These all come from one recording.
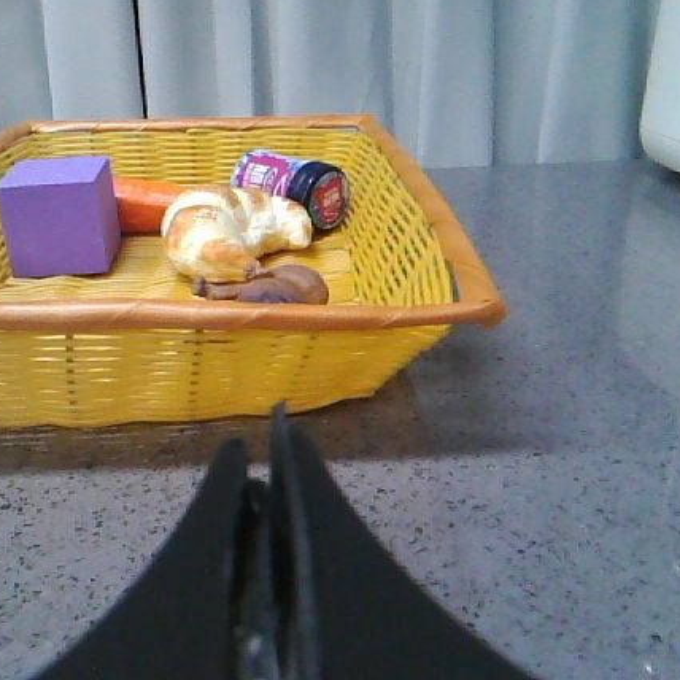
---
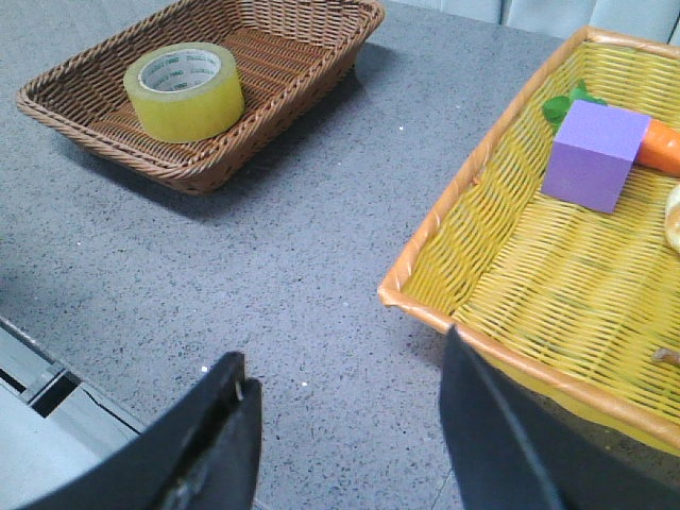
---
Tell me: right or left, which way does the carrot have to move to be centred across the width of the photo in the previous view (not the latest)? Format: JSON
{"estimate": "right"}
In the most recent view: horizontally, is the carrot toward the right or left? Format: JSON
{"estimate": "right"}
